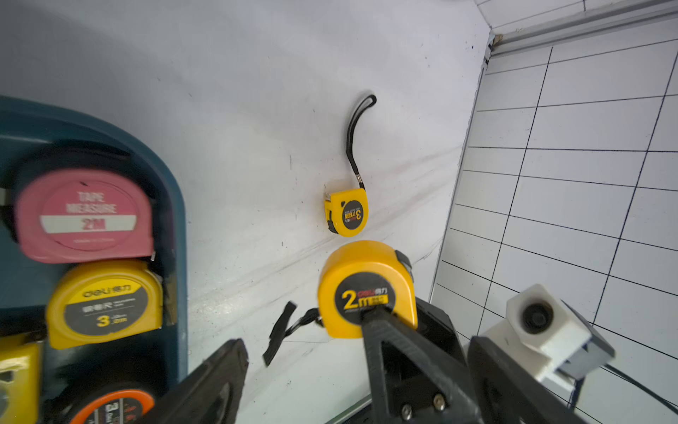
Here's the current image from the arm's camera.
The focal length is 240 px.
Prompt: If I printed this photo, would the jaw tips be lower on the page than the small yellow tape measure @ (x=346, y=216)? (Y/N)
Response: Y

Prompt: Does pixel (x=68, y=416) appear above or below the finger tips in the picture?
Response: below

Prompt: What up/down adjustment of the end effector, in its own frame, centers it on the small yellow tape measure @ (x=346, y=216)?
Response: down: 0.048 m

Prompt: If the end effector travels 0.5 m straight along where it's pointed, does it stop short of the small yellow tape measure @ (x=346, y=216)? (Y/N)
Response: N

